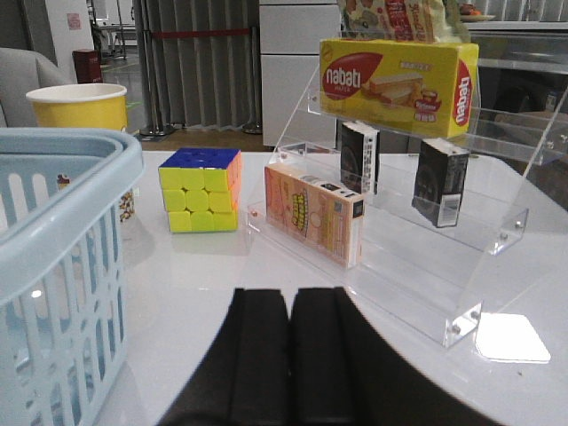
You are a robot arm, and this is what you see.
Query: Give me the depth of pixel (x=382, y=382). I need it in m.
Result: 0.075
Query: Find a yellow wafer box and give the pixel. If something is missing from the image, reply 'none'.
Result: (x=399, y=74)
